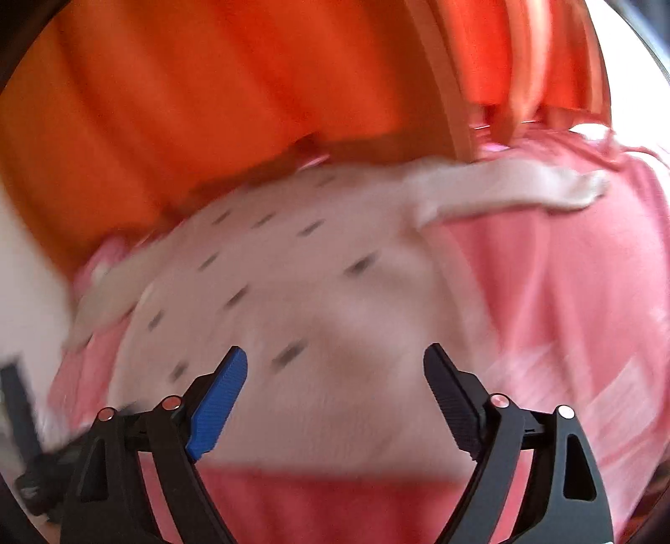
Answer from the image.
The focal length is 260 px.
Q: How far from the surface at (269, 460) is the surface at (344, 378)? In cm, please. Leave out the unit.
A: 10.0
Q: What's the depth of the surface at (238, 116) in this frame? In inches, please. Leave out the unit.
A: 14.9
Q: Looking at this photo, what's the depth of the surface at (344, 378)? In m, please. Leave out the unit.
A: 0.204
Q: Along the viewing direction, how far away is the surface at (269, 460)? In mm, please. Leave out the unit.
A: 171
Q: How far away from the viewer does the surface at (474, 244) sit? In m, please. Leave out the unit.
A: 0.269
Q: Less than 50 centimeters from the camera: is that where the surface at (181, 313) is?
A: yes
